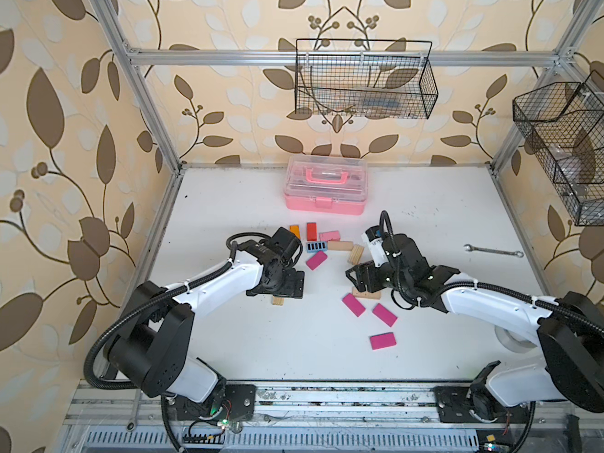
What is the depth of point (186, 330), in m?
0.448
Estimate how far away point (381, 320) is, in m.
0.876
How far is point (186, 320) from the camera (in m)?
0.438
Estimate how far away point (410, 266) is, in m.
0.669
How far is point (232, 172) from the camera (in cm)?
121.9
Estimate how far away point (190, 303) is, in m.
0.470
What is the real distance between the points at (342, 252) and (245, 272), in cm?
46.9
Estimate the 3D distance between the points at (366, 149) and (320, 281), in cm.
51.2
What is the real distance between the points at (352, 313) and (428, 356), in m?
0.209
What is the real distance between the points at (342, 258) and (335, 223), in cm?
14.9
